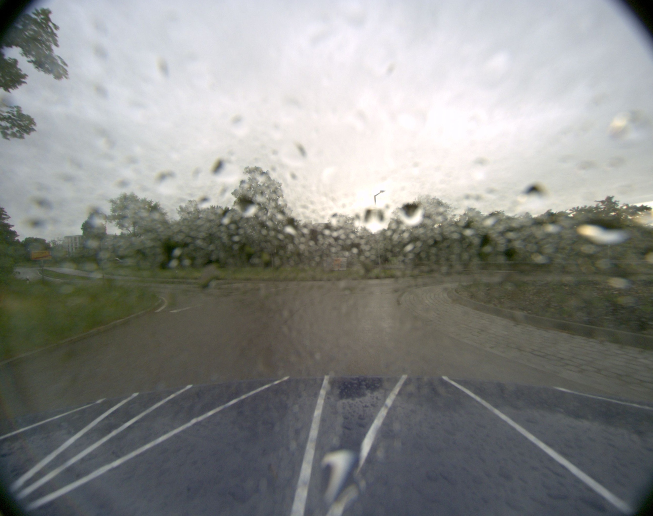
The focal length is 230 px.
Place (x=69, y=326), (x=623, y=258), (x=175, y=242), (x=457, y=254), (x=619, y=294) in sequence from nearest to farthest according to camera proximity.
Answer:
(x=69, y=326)
(x=619, y=294)
(x=623, y=258)
(x=457, y=254)
(x=175, y=242)

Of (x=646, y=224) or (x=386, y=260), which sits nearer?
(x=646, y=224)

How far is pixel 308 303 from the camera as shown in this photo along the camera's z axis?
30.9ft

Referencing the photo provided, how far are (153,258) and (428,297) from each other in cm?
6436

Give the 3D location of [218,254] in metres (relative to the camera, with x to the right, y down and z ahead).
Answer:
(-24.18, -1.28, 50.81)

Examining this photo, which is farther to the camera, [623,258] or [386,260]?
[386,260]

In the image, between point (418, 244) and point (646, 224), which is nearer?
point (646, 224)

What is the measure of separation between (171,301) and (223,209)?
163 feet

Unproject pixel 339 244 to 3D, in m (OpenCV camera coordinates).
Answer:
(3.73, -5.16, 71.04)

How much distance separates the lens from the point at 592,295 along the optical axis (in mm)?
7022

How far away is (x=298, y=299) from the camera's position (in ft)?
35.0

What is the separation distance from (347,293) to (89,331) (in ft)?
32.1

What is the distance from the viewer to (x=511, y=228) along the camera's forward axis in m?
32.2

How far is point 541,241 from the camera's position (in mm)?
29586

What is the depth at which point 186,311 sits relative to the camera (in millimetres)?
8360

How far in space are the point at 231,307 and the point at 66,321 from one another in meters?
4.43

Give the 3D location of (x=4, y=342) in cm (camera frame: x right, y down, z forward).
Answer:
(-584, 147, 414)

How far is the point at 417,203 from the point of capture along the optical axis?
52263mm

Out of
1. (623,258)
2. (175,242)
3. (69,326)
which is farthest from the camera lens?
(175,242)

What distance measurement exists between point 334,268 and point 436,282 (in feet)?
58.5

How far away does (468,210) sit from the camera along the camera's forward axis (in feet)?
140

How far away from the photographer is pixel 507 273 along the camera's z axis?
23.0 m

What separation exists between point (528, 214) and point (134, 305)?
137 feet
